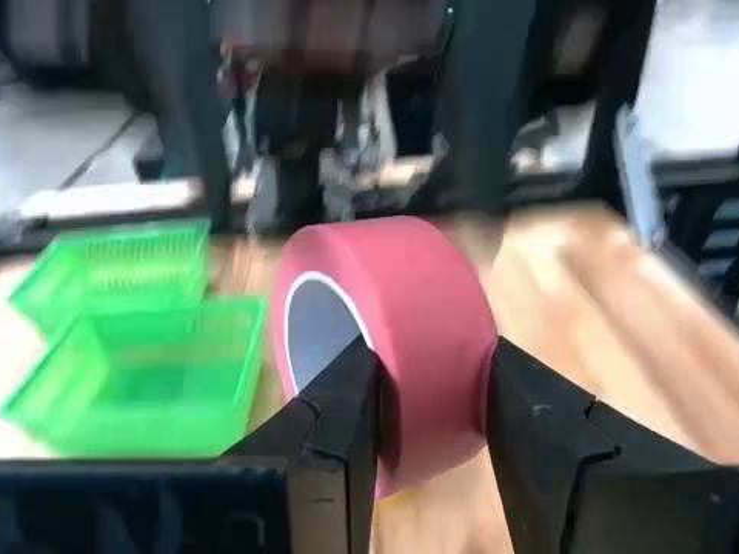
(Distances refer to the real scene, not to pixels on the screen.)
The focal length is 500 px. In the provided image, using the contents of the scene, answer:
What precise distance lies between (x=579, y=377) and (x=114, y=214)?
0.60 meters

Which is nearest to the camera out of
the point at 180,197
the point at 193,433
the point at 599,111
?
the point at 193,433

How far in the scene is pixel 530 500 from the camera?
0.07 meters

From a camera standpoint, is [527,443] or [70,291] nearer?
[527,443]

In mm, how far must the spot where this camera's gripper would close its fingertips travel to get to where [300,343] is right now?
46

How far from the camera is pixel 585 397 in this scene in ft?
0.24

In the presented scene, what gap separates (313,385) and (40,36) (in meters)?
0.13

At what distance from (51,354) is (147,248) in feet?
0.58

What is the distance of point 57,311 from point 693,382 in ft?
1.67

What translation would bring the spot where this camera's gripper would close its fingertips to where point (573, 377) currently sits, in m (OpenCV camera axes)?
(0.144, 0.058, 0.269)

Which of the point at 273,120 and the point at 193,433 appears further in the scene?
the point at 273,120

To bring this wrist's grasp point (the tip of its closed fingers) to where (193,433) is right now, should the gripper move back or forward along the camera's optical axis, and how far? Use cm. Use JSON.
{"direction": "forward", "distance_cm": 21.0}

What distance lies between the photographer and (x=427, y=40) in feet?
0.50

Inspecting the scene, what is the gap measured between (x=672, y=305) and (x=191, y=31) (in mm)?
463

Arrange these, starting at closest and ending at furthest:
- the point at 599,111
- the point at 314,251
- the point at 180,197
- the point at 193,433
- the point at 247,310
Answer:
the point at 314,251, the point at 193,433, the point at 247,310, the point at 599,111, the point at 180,197

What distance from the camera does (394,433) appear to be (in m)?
0.09

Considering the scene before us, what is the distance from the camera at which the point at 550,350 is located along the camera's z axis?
0.41 m

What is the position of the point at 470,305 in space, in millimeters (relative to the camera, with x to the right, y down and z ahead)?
(19, 5, 96)

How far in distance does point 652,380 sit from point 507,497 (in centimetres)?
34.4

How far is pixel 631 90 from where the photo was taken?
534 millimetres

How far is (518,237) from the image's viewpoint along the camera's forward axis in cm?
57.2

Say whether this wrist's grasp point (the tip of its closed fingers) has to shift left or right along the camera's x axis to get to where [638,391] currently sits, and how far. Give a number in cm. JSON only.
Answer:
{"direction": "right", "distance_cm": 18.6}

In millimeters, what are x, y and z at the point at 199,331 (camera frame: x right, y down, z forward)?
(-137, 44, 405)

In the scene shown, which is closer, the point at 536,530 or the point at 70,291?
the point at 536,530

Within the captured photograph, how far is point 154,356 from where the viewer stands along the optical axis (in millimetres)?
416

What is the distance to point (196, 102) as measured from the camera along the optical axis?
0.377 feet

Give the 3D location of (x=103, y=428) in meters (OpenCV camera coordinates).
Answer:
(-0.165, 0.095, 0.313)
